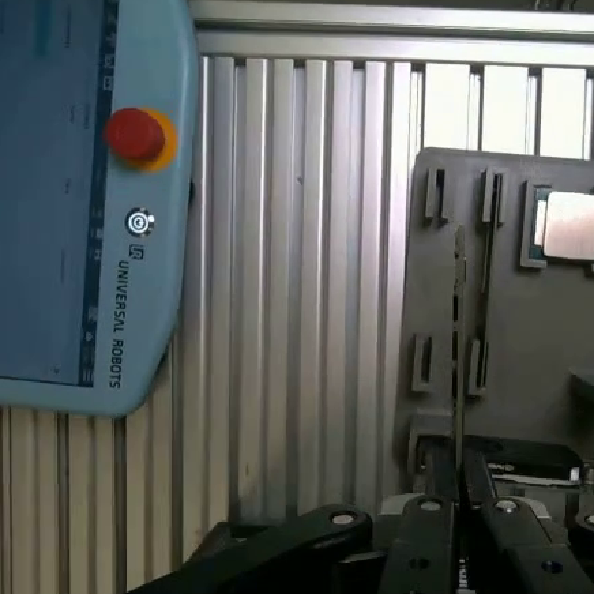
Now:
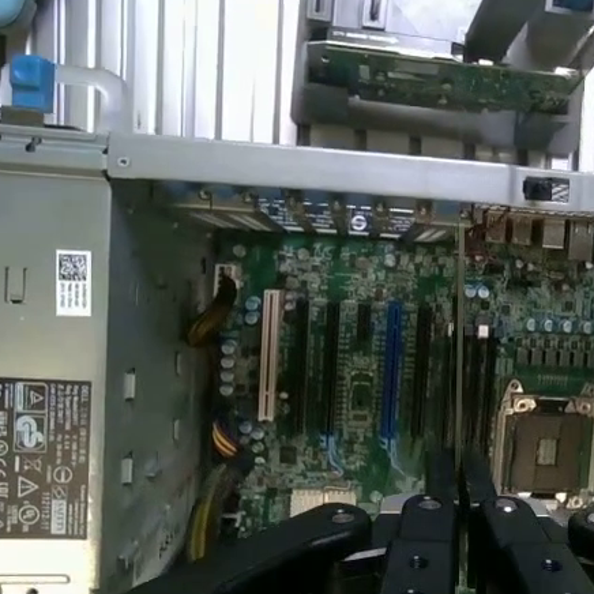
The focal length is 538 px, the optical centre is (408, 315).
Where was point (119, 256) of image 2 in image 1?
out of view
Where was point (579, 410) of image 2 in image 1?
out of view
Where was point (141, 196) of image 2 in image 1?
out of view
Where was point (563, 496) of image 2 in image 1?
out of view
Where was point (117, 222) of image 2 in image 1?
out of view
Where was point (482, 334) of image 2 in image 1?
out of view
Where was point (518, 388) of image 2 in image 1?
out of view
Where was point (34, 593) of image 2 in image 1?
out of view
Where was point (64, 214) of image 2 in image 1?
out of view
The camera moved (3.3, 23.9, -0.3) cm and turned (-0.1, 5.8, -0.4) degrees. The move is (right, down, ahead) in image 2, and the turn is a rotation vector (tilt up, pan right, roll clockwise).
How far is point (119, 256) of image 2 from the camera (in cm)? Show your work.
Same point in image 1: out of view, so can't triangulate
Depth ≈ 21.9 cm
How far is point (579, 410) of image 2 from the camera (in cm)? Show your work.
Same point in image 1: out of view, so can't triangulate
Depth ≈ 38.5 cm
